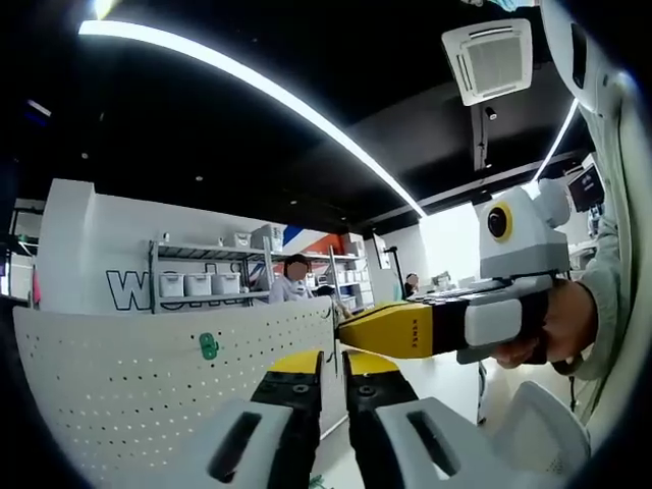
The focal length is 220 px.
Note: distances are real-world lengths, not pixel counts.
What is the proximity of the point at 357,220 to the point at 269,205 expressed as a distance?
8.052 feet

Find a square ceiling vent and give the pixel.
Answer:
(491, 58)

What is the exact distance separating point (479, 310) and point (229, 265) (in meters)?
3.330

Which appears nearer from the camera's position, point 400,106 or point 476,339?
point 476,339

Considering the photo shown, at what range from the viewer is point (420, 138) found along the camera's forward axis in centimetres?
273.9

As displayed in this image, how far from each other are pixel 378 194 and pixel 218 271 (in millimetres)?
3320

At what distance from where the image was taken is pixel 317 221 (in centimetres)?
447.9

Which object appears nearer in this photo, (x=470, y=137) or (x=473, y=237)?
(x=470, y=137)

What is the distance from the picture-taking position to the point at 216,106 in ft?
5.197

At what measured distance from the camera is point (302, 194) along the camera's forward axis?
3689 mm

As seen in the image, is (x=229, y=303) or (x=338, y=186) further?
(x=338, y=186)

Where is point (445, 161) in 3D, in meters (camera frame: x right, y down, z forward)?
(2.195, -1.642, 3.417)

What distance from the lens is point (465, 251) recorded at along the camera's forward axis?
4.741m

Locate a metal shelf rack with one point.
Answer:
(209, 270)

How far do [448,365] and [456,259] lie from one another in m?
5.057

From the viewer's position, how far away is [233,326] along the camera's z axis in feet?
1.058

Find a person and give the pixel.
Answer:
(295, 280)

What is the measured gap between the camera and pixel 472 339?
0.078 m

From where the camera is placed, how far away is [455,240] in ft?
16.178

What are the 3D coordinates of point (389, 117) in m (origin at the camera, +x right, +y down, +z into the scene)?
(0.761, -1.657, 2.299)
